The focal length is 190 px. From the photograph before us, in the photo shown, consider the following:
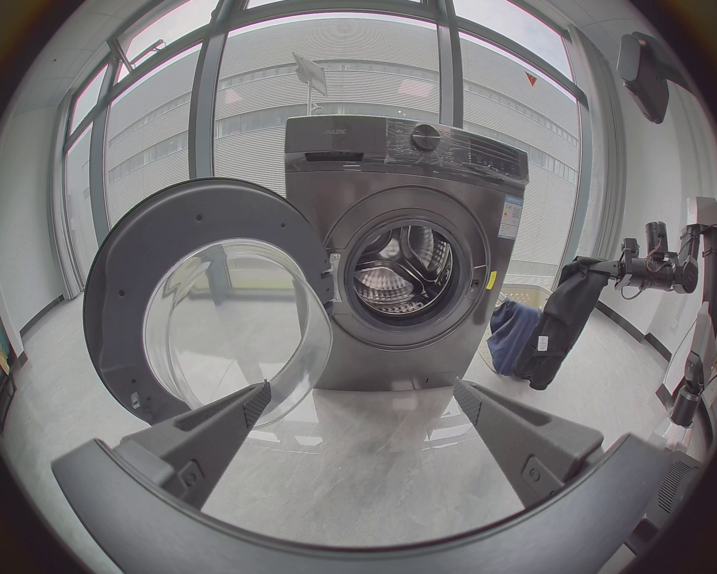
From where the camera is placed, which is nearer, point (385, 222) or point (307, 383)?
point (307, 383)

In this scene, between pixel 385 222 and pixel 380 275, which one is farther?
pixel 380 275

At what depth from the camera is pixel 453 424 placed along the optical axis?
0.547 m

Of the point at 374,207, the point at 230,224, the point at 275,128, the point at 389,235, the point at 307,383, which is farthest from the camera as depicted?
the point at 275,128

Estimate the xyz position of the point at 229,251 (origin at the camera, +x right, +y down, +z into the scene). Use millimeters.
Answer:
(-177, -47, 233)

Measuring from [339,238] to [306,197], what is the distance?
0.118 metres

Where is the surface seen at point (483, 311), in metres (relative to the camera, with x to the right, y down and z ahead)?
(0.377, 0.075, 0.523)

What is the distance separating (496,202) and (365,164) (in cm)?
32.4

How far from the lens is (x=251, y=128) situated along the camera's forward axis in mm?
899

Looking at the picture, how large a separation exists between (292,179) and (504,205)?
1.659 ft

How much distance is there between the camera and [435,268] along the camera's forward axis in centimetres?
78.9

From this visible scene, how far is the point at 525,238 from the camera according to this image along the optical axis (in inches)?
48.73

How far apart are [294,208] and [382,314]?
15.98 inches

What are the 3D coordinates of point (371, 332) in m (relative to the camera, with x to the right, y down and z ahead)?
(0.037, 0.133, 0.556)

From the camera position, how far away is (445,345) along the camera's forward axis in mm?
575

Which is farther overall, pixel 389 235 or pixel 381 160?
pixel 389 235

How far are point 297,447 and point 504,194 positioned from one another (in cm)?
91.4

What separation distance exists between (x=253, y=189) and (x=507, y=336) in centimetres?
87.6

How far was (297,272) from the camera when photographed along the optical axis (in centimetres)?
30.4

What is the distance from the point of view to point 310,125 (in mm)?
320

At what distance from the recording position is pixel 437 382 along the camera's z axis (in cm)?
66.6

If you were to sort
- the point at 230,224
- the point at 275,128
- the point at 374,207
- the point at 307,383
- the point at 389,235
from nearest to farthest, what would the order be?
1. the point at 230,224
2. the point at 307,383
3. the point at 374,207
4. the point at 389,235
5. the point at 275,128

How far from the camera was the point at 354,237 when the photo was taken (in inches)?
17.32
